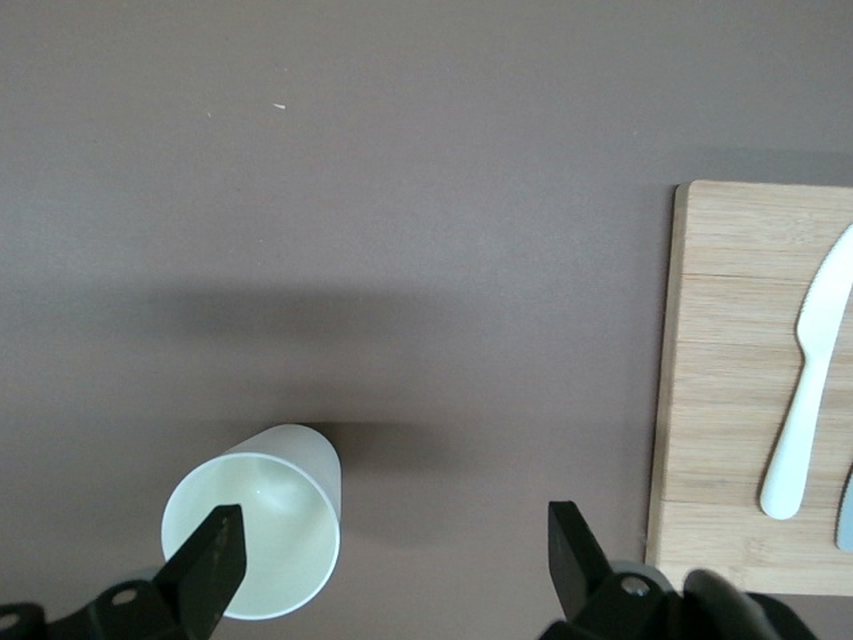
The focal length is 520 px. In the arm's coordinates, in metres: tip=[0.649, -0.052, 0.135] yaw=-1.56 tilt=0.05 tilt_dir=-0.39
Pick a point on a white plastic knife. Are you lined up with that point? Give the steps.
White plastic knife: pixel (808, 388)
Where the gripper would land: (403, 409)
Offset right in the picture ~ 0.229 m
Offset up in the picture ~ 0.011 m
Picture right, in the arm's axes = (cos(yaw), sin(yaw)) = (cos(-1.56), sin(-1.56)) = (0.011, -1.000)
Picture up, in the arm's axes = (-sin(yaw), cos(yaw)) = (1.000, 0.011)
Move = offset right * picture right + offset up * picture up = 0.229 * (0.011, -1.000) + 0.011 * (1.000, 0.011) = (0.014, -0.229) m
Target = tip + move = (0.649, -0.052) + (0.014, -0.229) = (0.663, -0.281) m
Distance to move = sqrt(0.014**2 + (-0.229)**2) = 0.229 m
Lined up (within 0.02 m)? 0.229 >= 0.02, so no
